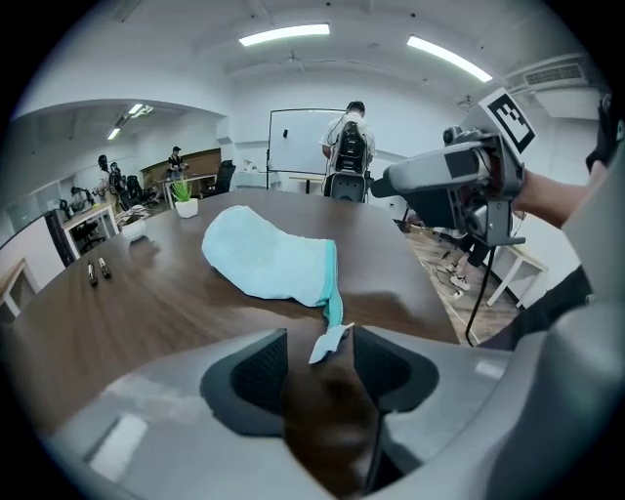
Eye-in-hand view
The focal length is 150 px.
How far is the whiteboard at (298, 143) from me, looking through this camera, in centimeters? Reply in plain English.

From the viewpoint of this photo, the whiteboard at (298, 143) is 170.2 cm away.

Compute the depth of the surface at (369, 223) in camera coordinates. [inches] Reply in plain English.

Looking through the camera, the surface at (369, 223) is about 16.3 in away.

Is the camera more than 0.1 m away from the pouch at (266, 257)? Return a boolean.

True

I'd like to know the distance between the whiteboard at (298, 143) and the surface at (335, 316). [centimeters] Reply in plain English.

A straight line from the whiteboard at (298, 143) to the surface at (335, 316) would be 222.6 cm long.

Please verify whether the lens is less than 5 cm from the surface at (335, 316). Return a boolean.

False

